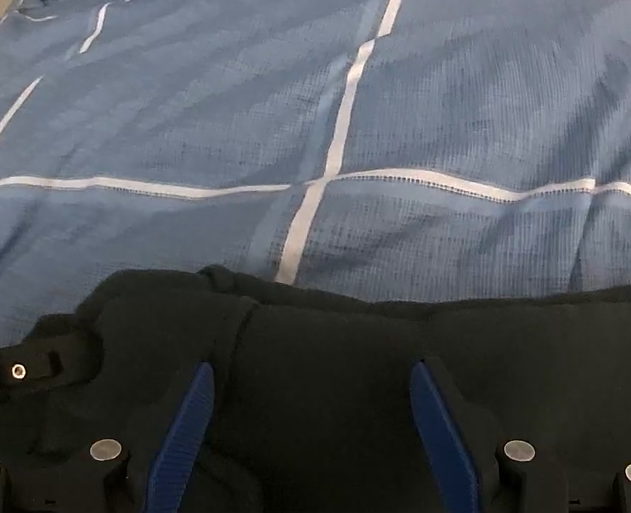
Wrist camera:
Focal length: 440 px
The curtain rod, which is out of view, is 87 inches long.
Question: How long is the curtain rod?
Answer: The curtain rod is 87 inches long.

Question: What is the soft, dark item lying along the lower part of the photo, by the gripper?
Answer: It is a piece of black fabric, possibly a garment.

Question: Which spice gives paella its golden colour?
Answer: Saffron

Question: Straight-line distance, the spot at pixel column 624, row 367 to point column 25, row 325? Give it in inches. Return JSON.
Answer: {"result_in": 11}

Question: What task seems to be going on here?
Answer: The gripper seems to be handling or folding some fabric.

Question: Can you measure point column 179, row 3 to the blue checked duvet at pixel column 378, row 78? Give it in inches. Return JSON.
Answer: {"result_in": 10}

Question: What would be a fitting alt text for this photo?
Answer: A gripper reaches toward dark fabric lying on a larger cloth with pale stripes.

